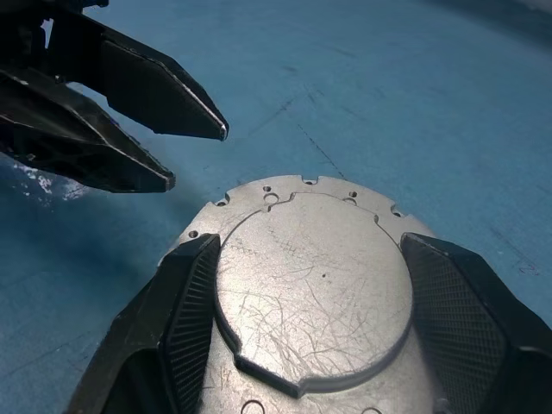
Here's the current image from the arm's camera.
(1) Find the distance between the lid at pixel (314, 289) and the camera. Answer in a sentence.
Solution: In this image, the depth of the lid at pixel (314, 289) is roughly 9.4cm.
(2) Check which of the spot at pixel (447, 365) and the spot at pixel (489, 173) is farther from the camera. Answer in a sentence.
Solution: Comparing the spot at pixel (489, 173) and the spot at pixel (447, 365), the more distant object is the spot at pixel (489, 173).
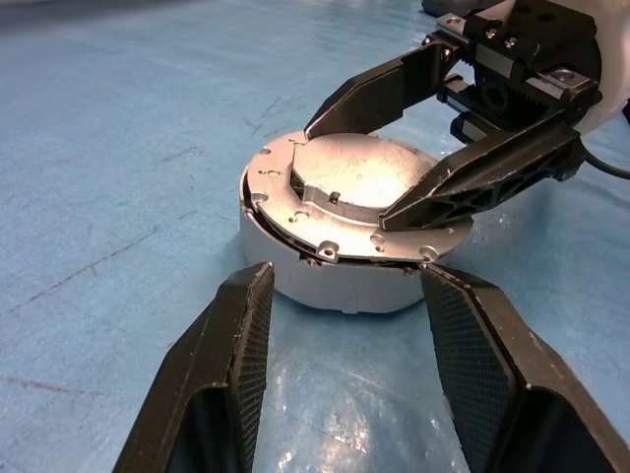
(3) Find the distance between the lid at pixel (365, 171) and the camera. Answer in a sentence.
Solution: In this image, the depth of the lid at pixel (365, 171) is roughly 15.5cm.
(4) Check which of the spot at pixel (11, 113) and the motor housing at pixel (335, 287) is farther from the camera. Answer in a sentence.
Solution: Comparing the motor housing at pixel (335, 287) and the spot at pixel (11, 113), the more distant object is the spot at pixel (11, 113).
